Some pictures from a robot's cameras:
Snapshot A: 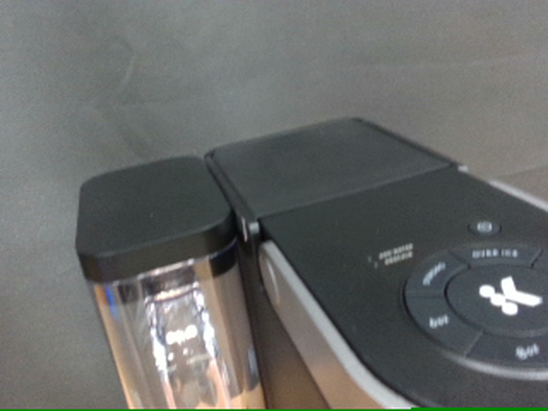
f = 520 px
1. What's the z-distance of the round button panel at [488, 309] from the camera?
around 0.164 meters
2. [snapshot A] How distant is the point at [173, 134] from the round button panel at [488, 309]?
around 0.338 meters
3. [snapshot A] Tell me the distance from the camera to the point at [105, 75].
around 0.423 meters
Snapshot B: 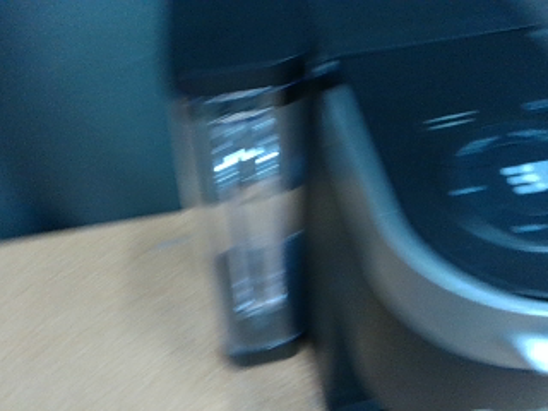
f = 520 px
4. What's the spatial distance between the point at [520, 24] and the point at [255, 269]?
around 0.199 meters
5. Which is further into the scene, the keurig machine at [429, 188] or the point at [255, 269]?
the point at [255, 269]
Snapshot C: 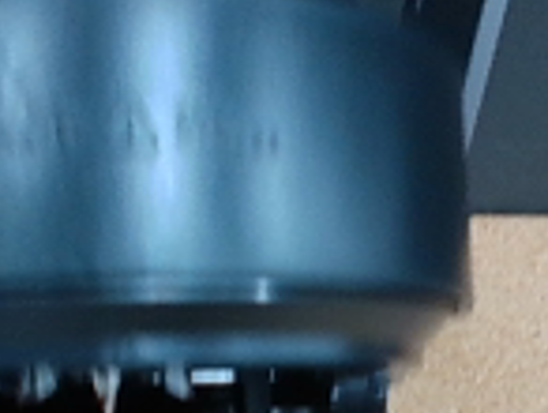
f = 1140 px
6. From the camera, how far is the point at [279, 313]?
around 0.126 meters
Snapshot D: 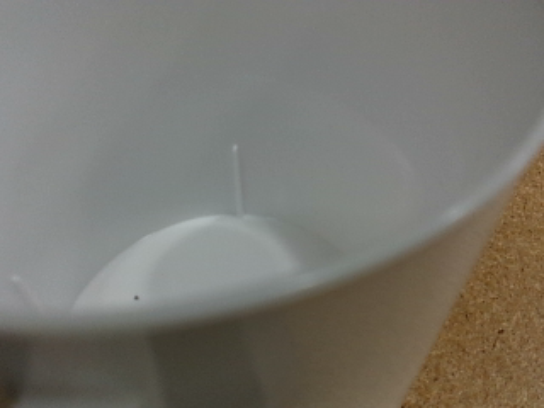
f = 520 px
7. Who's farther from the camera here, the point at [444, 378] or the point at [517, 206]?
the point at [517, 206]
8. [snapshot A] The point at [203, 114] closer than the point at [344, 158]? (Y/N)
N
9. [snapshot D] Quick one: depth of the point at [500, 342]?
around 0.196 meters
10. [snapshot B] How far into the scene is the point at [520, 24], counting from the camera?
around 0.276 meters
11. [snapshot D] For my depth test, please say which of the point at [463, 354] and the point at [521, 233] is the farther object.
the point at [521, 233]
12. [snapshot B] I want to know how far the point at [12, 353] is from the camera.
around 0.508 meters
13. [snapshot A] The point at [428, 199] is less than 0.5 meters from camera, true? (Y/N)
Y
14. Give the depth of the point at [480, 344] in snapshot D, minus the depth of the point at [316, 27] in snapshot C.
0.065 meters
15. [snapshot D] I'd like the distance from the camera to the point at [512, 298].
around 0.207 meters
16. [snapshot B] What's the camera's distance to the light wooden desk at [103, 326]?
around 0.523 meters
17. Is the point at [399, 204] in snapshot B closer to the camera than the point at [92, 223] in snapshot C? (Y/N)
N
